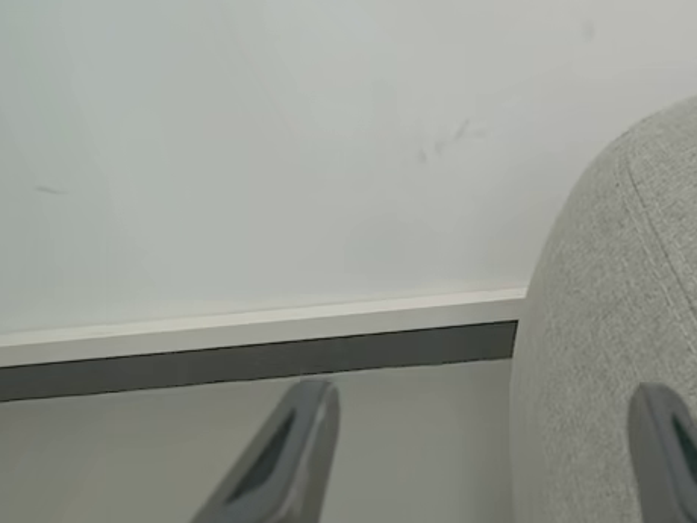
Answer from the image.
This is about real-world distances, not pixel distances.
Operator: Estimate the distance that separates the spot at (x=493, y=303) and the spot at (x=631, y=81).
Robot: 20.5 centimeters
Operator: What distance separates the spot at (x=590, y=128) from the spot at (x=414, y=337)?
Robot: 22.9 centimeters
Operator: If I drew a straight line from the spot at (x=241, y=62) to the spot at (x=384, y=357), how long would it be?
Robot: 26.3 centimeters
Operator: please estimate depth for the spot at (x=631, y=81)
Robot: 50.8 centimeters
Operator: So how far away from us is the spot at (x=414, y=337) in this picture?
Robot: 63.9 centimeters
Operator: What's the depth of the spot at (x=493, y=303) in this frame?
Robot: 60.7 centimeters
